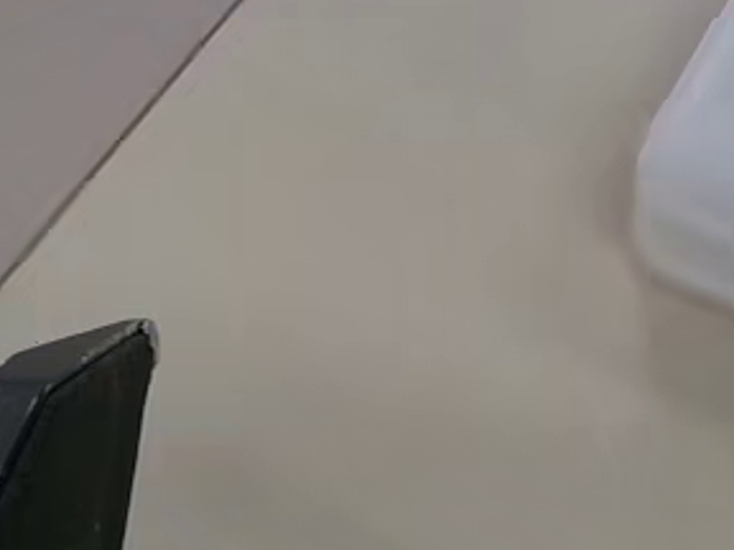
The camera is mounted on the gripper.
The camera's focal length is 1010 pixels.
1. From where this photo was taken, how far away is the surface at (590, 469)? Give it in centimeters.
18.9
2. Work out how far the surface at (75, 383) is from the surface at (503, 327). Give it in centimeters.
13.9
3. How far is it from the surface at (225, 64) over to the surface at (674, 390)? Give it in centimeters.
14.9
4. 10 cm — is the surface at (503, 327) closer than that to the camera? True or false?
False.
